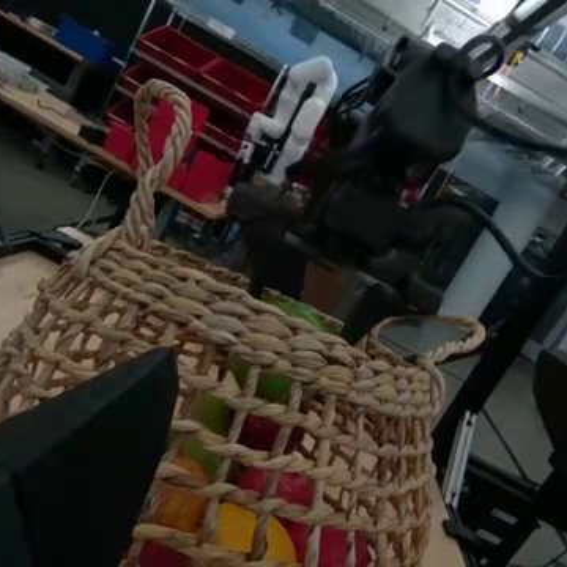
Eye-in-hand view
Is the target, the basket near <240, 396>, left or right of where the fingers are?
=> left
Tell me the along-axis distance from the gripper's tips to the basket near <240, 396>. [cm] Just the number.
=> 11.5
